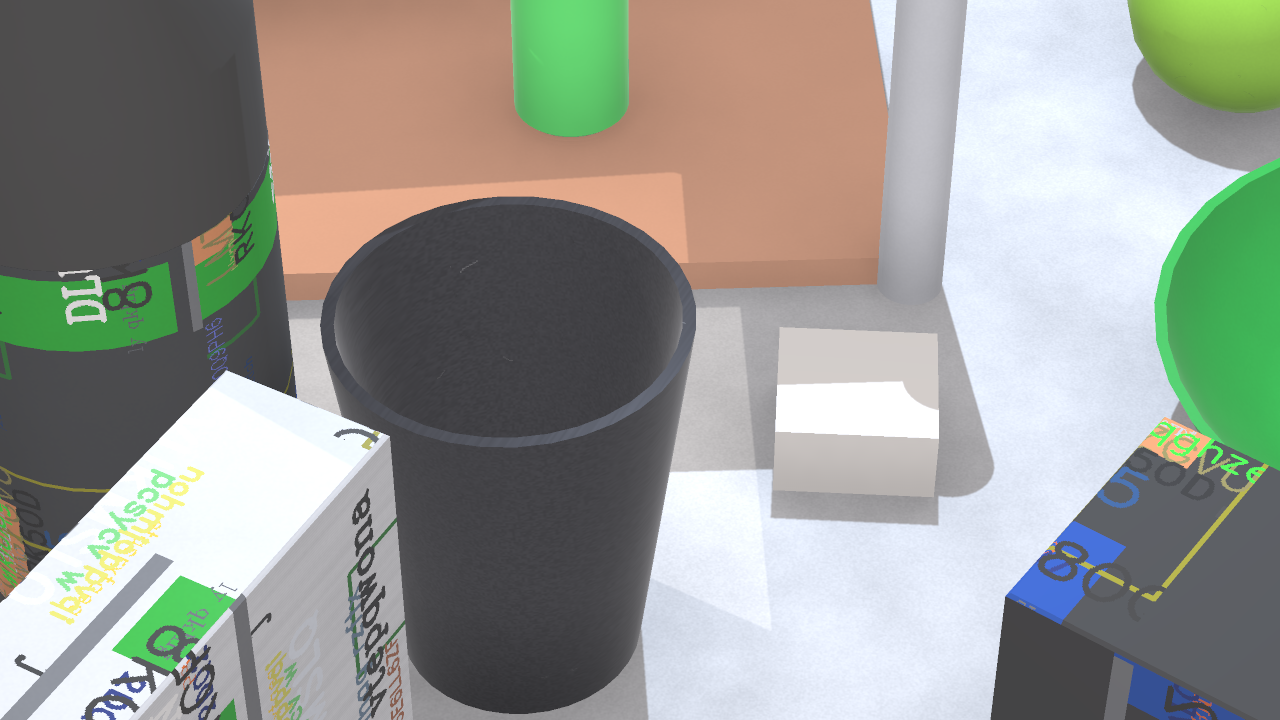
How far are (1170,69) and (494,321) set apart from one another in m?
0.25

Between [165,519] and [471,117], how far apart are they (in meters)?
0.35

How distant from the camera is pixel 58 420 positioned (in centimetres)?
62.1

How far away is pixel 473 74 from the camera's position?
0.87 m

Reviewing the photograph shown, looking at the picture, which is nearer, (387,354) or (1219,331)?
(387,354)

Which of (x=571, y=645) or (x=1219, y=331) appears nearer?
(x=571, y=645)

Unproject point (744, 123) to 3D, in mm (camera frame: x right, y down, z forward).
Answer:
(30, -68, 853)

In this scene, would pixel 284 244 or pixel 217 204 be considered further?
pixel 284 244

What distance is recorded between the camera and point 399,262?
2.236 feet

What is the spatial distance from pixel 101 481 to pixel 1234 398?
29.8cm

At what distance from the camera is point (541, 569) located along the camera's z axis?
660mm

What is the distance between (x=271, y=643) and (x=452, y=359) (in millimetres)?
190

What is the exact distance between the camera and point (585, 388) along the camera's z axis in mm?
710

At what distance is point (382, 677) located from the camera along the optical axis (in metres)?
0.57

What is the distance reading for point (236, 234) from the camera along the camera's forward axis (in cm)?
61.0

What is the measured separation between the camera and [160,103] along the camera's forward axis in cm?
57.4

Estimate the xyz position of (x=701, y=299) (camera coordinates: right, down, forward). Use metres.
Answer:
(0.017, -0.017, 0.812)
